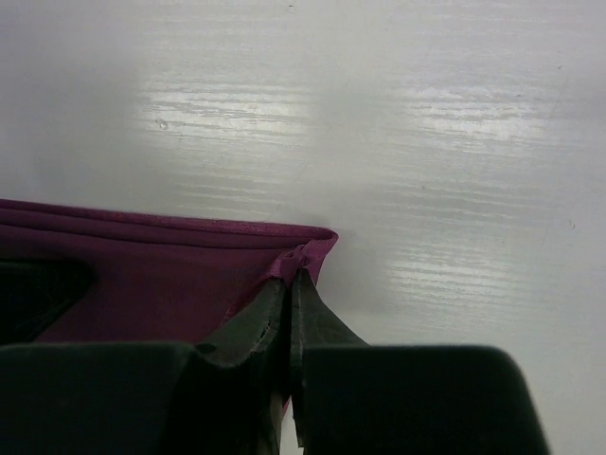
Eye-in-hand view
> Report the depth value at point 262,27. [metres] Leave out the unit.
0.142
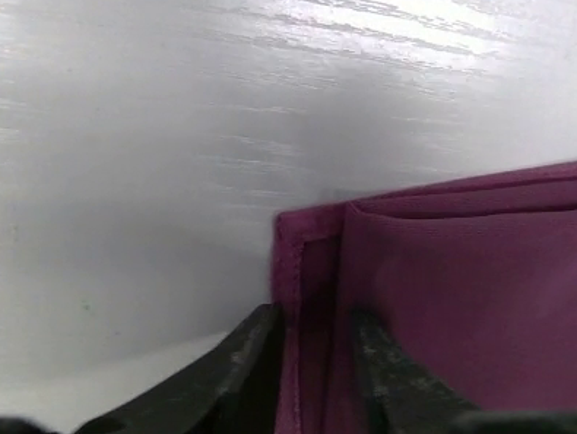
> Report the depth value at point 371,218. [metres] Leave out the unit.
0.148
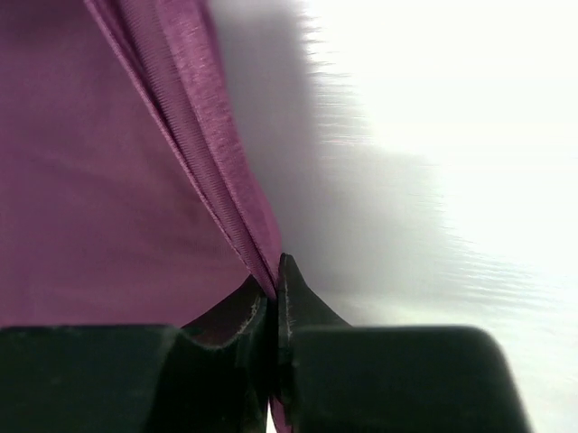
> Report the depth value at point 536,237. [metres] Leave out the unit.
0.122
